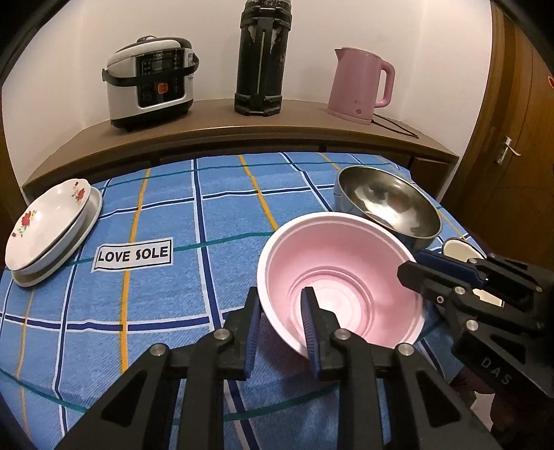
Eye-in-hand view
In the depth comparison of the wooden sideboard seen at (222, 133) and the pink electric kettle seen at (360, 85), the closer one is the wooden sideboard.
Of the two, the tall black thermos seen at (262, 57) and the rice cooker seen at (150, 81), the one nearest the camera is the rice cooker.
The estimated depth of the blue checked cloth seen at (166, 215) from the camera is 22.5 cm.
